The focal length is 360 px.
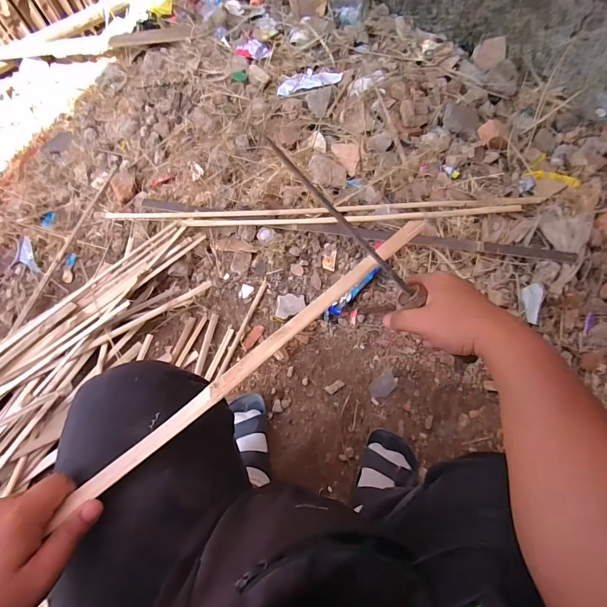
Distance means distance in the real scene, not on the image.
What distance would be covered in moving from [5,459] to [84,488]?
0.548 m

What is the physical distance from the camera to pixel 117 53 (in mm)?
1132

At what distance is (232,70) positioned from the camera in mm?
1080

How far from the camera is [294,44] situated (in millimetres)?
1128

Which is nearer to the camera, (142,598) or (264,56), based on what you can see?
(142,598)

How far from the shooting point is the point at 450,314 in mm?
356

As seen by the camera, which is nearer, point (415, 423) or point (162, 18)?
point (415, 423)

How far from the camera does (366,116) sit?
3.275ft

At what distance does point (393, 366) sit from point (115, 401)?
22.91 inches

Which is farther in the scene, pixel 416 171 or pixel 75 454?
pixel 416 171

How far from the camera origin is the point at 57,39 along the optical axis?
1.151m

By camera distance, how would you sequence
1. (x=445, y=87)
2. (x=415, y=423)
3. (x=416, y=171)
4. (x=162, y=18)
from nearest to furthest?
1. (x=415, y=423)
2. (x=416, y=171)
3. (x=445, y=87)
4. (x=162, y=18)

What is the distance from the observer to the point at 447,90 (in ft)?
3.376

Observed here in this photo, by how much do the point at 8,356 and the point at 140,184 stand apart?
508mm

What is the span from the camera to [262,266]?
0.877 meters

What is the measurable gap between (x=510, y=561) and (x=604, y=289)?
764mm

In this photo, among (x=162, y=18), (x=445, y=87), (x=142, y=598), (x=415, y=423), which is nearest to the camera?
(x=142, y=598)

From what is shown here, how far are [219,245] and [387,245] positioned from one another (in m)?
0.560

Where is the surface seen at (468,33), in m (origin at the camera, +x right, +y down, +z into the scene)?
(0.492, -0.804, 1.082)

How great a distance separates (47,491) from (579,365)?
0.927m

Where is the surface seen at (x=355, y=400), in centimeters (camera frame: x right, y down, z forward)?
(11.1, 20.8, 77.7)

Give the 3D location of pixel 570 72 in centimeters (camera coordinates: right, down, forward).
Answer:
(72.7, -62.9, 98.9)

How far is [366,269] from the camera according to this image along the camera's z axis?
1.288 feet
